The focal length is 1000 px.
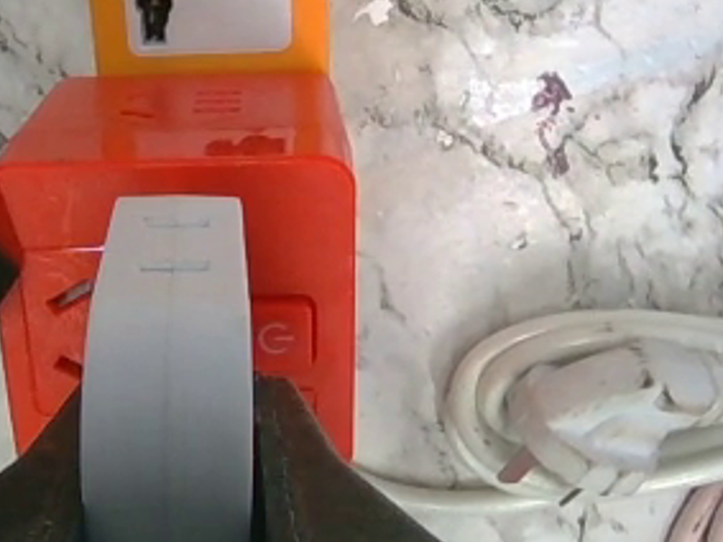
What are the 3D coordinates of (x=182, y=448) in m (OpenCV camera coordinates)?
(-0.018, 0.018, 0.098)

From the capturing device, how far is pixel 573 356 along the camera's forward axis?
0.25m

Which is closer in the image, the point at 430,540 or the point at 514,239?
the point at 430,540

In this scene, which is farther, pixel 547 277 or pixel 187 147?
pixel 547 277

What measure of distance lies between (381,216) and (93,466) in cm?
16.2

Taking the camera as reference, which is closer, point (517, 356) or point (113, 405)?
point (113, 405)

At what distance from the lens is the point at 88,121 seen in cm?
16.9

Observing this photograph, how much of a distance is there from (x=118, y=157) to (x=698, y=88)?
0.15 metres

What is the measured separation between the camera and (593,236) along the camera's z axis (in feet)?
0.85

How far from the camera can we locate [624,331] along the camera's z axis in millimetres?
246

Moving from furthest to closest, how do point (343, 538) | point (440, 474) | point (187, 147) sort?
1. point (440, 474)
2. point (187, 147)
3. point (343, 538)

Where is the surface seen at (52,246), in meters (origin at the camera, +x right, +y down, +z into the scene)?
(-0.049, -0.004, 0.154)

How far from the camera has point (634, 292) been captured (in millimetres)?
265

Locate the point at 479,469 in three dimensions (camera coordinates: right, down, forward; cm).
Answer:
(3.0, 5.1, 26.6)

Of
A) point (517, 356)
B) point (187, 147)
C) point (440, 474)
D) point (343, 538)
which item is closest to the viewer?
point (343, 538)

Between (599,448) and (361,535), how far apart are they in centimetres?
15.2

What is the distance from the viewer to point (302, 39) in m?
0.20

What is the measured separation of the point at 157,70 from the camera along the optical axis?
20.1cm

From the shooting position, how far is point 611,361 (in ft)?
0.76

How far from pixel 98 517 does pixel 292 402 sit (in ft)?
0.12

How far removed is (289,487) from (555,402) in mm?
139

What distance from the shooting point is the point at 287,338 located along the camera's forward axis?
0.16 metres

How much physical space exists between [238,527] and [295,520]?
12 mm
